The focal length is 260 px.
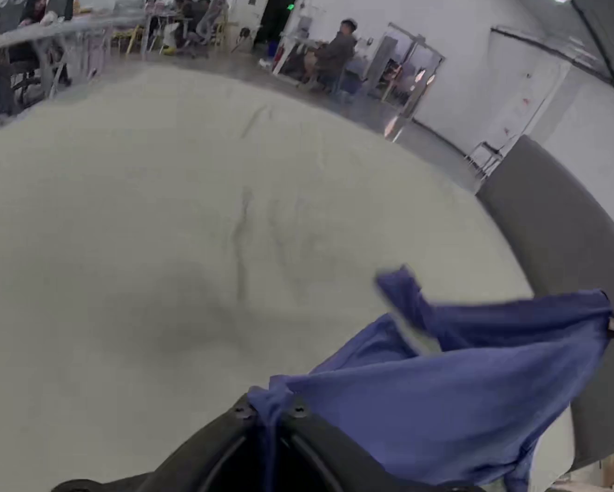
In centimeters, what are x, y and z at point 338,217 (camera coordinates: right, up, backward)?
(6.5, 6.0, -54.7)

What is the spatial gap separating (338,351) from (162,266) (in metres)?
0.26

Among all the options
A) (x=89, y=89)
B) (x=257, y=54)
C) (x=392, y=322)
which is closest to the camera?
(x=392, y=322)

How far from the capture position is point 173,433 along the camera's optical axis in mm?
191

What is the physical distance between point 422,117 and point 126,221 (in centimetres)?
777.8

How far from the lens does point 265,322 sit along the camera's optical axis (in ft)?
1.05

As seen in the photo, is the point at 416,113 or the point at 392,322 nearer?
the point at 392,322

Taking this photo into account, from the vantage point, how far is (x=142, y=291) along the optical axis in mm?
276

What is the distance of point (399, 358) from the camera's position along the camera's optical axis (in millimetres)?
370

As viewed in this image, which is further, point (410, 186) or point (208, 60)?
point (208, 60)

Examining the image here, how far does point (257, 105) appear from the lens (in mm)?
859

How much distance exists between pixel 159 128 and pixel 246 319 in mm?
517

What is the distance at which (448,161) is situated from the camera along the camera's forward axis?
4.72 metres

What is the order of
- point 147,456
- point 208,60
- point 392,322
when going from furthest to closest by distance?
1. point 208,60
2. point 392,322
3. point 147,456

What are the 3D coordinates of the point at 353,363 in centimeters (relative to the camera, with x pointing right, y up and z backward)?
(6.7, -15.6, -33.3)

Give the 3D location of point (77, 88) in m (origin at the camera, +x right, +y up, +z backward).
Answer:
(-0.769, 0.607, -0.592)

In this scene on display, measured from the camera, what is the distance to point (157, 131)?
52.2 centimetres

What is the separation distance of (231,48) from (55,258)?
264.34 inches

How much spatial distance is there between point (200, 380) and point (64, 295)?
201 millimetres

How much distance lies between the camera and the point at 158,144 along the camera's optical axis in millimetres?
488

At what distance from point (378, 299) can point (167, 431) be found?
1.204 ft

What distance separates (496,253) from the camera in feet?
2.99

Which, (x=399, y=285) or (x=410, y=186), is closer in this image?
(x=399, y=285)
